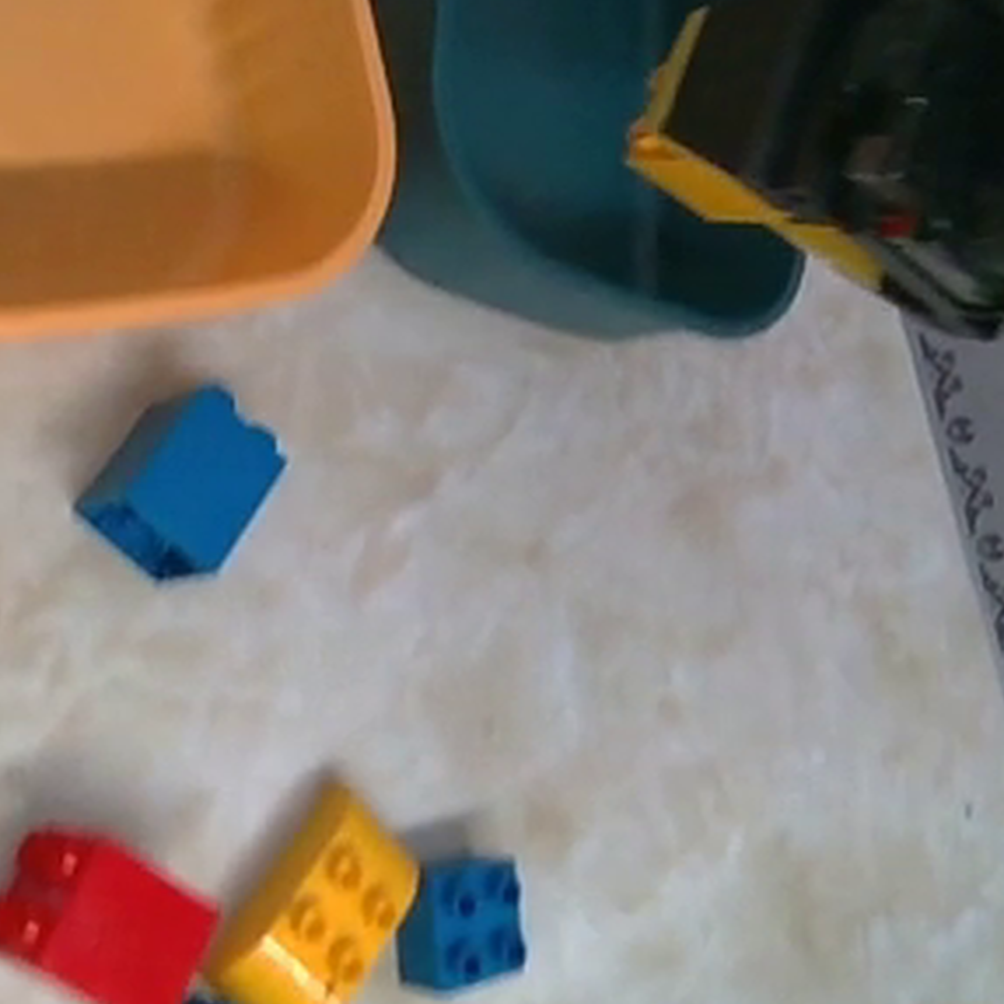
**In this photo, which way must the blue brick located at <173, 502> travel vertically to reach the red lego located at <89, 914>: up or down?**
down

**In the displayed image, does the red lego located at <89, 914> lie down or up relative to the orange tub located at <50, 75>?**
down

